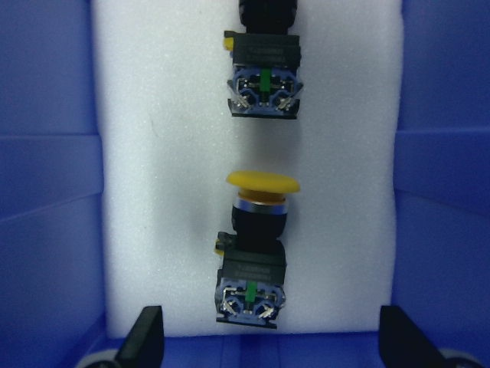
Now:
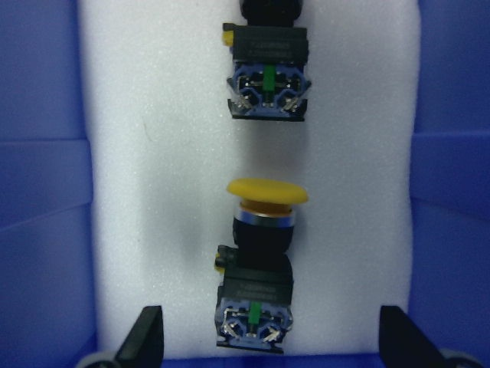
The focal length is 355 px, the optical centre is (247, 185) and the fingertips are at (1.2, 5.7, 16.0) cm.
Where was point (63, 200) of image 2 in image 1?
[74, 190]
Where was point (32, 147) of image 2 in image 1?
[44, 141]
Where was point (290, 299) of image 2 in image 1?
[283, 279]
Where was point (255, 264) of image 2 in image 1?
[252, 247]
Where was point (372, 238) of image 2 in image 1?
[359, 226]
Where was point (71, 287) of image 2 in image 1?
[82, 270]
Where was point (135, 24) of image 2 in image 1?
[144, 30]
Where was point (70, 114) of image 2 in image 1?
[83, 111]
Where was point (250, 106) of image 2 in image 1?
[248, 106]
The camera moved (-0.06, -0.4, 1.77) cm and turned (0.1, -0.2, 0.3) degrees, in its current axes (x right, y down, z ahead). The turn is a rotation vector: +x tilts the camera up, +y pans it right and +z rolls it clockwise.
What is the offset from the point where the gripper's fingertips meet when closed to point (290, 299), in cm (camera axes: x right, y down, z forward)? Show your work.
Same point in image 1: (283, 279)
Lens distortion: small
With the camera's turn undone = (283, 279) rotated by (-0.1, 0.2, -0.3) degrees = (285, 280)
Disparity in y = 280 - 299 = -19 px
Pixels from centre = 280 - 185 = 95 px
Depth = (focal length × move down - pixels from centre × move ahead) / disparity = (355 × (-0.4) - 95 × 1.77) / (-19) = (-142 - 168.15) / (-19) = -310.15 / (-19) = 16.3 cm
Right of the camera = (x - centre x) × depth / focal length = (290 - 247) × 16.3 / 355 = 2.0 cm
Down from the camera = (y - centre y) × depth / focal length = (299 - 185) × 16.3 / 355 = 5.2 cm
From the fingertips = (right, down, depth) - fingertips = (2.0, 5.2, 16.3) - (1.2, 5.7, 16.0) = (0.8, -0.5, 0.3) cm
Between the fingers? yes
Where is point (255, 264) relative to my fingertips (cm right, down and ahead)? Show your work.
Same point in image 1: (252, 247)
Lens distortion: small
With the camera's turn undone = (252, 247) rotated by (-0.1, 0.2, -0.3) degrees = (254, 248)
Disparity in y = 248 - 264 = -16 px
Pixels from centre = 248 - 185 = 63 px
Depth = (focal length × move down - pixels from centre × move ahead) / disparity = (355 × (-0.4) - 63 × 1.77) / (-16) = (-142 - 111.51) / (-16) = -253.51 / (-16) = 15.8 cm
Right of the camera = (x - centre x) × depth / focal length = (255 - 247) × 15.8 / 355 = 0.4 cm
Down from the camera = (y - centre y) × depth / focal length = (264 - 185) × 15.8 / 355 = 3.5 cm
From the fingertips = (right, down, depth) - fingertips = (0.4, 3.5, 15.8) - (1.2, 5.7, 16.0) = (-0.8, -2.2, -0.2) cm
Between the fingers? no
